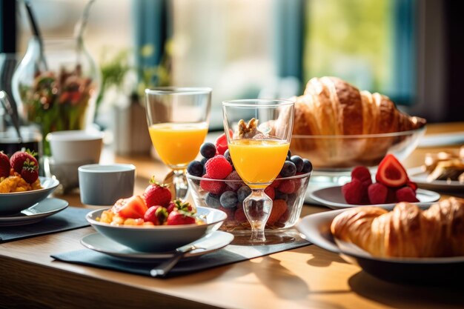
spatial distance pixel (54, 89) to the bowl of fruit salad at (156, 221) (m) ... 0.8
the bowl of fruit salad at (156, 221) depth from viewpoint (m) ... 1.2
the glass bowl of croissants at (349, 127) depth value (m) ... 1.7
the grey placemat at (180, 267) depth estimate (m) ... 1.2
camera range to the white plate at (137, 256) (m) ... 1.2
